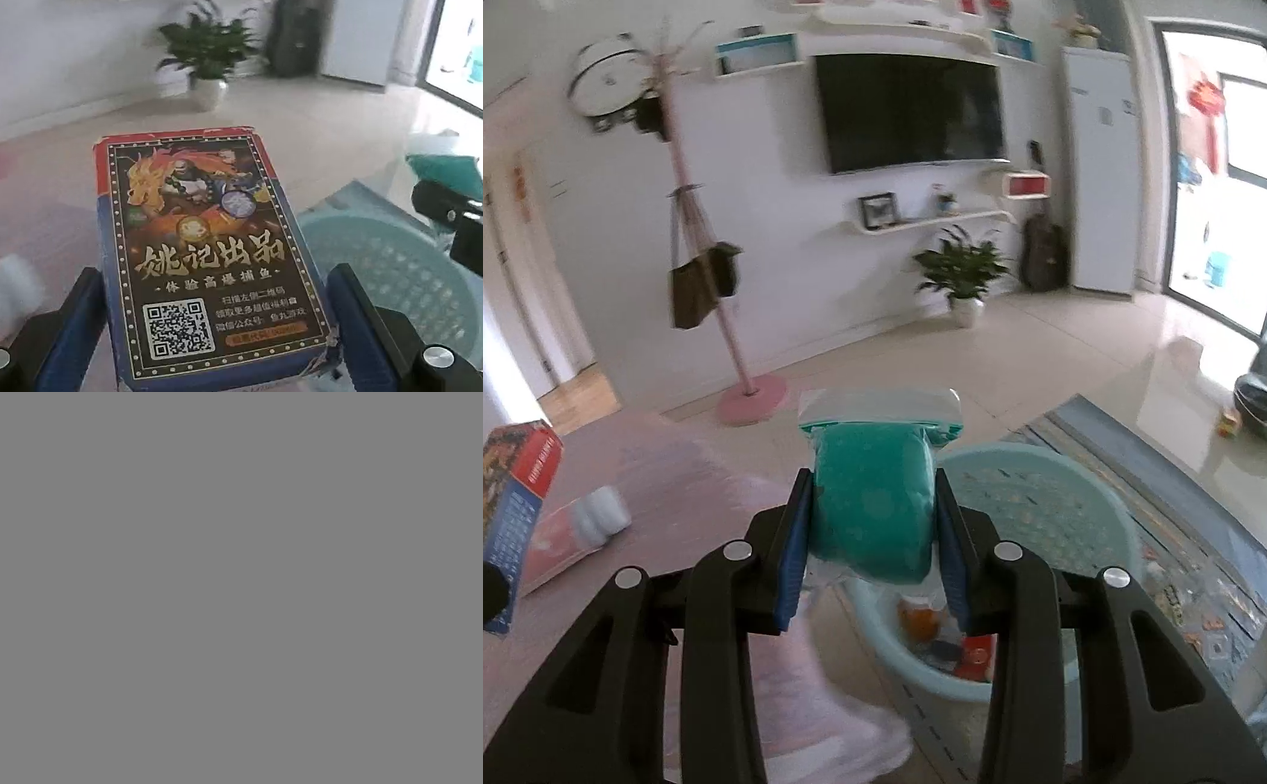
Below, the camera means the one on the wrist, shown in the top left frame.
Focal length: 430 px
1. Depth to the surface at (x=253, y=186), please.
~129 mm
2. How far off is the card box at (x=212, y=264) from the surface at (x=253, y=186)?
~30 mm
3. Is it more than 600 mm from the camera to the surface at (x=79, y=245)?
no
4. Tell me the distance from the viewpoint to the card box at (x=212, y=264).
~110 mm
5. Is the surface at (x=341, y=79) more than 1000 mm from where the picture was taken?
yes
6. Using depth, how far is the surface at (x=341, y=79) from the surface at (x=112, y=303)?
~2789 mm
7. Figure out whether the surface at (x=266, y=60) or the surface at (x=112, y=303) is nearer the camera.
the surface at (x=112, y=303)
